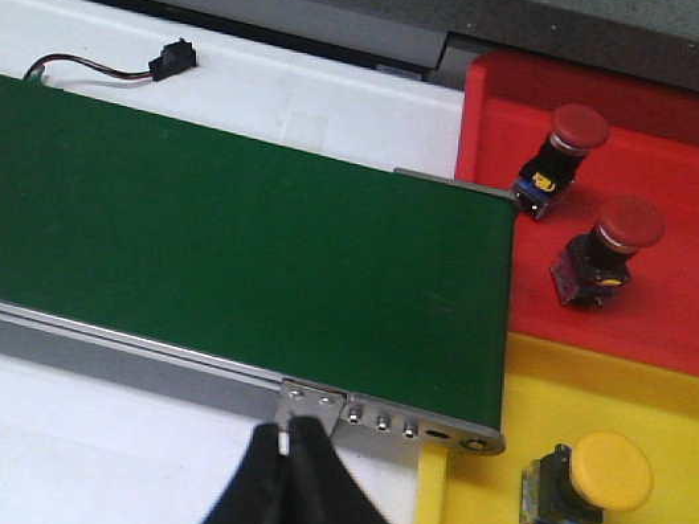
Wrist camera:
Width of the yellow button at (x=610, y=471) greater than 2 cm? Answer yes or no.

yes

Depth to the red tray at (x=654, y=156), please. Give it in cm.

52.3 cm

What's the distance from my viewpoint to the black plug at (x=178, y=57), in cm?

51.9 cm

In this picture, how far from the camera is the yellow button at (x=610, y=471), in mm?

305 mm

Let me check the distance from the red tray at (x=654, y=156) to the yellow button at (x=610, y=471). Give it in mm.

325 mm

